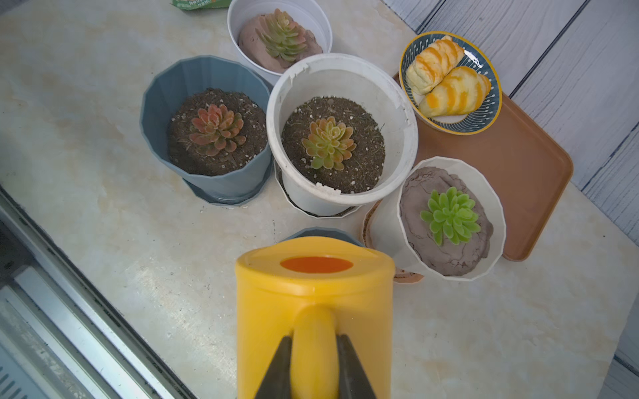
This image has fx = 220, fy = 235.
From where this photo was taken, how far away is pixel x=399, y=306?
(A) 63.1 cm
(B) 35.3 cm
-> (B)
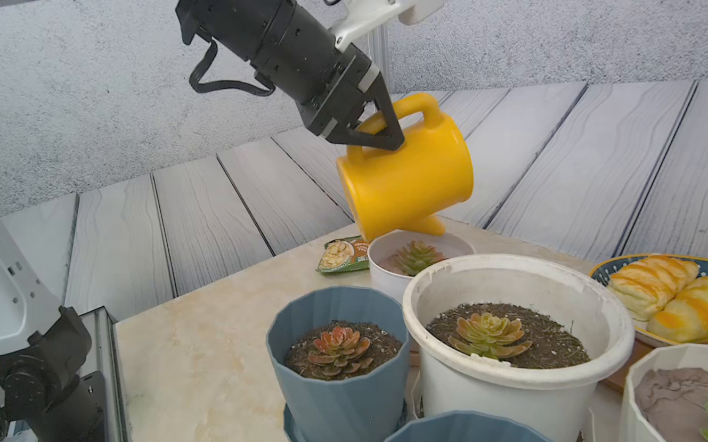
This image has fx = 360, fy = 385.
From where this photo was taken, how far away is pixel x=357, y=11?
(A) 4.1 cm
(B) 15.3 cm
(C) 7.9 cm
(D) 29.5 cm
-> (D)
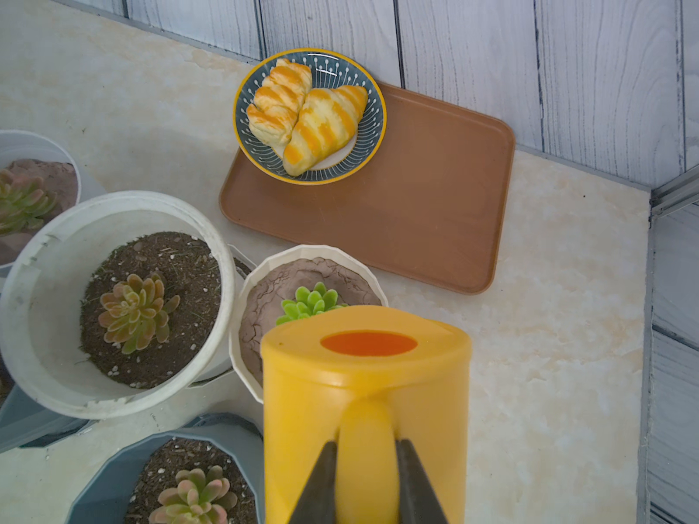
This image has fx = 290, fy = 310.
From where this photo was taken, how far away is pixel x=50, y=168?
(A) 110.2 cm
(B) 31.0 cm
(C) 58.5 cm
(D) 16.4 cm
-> (B)
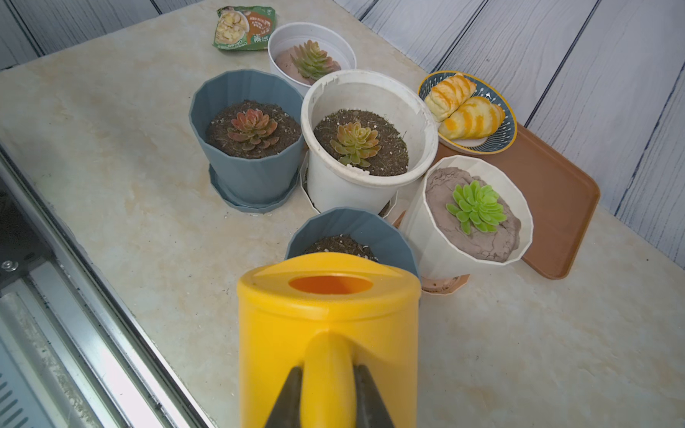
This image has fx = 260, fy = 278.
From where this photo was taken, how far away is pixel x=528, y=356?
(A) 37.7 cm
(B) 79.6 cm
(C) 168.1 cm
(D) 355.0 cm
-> (A)
